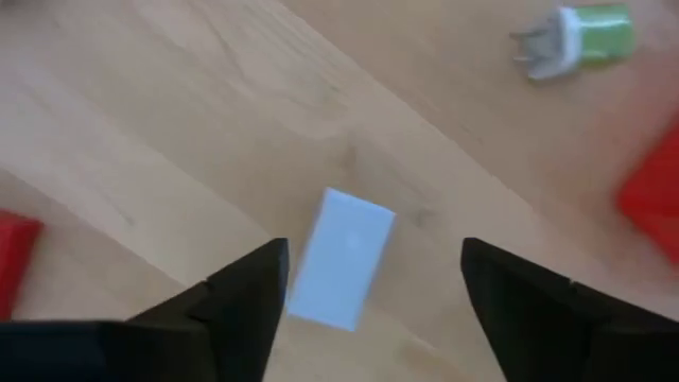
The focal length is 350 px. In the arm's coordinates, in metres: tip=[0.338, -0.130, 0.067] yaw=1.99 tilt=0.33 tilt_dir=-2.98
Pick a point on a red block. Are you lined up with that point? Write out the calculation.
Red block: at (19, 228)
Going straight down, the gripper lands at: (352, 226)
Error right in the image ≈ -0.149 m
Error up in the image ≈ 0.002 m
Image right, in the arm's axes = (cos(yaw), sin(yaw)) = (cos(1.99), sin(1.99)) = (-0.407, 0.913)
Image up, in the arm's axes = (-sin(yaw), cos(yaw)) = (-0.913, -0.407)
Move = error right × image right + error up × image up = -0.149 × (-0.407, 0.913) + 0.002 × (-0.913, -0.407) = (0.059, -0.137) m
New position = tip + move = (0.338, -0.130) + (0.059, -0.137) = (0.397, -0.267) m
Distance to move = √(0.059² + (-0.137)²) = 0.149 m
Lined up (within 0.02 m)? 0.149 ≥ 0.02, so no
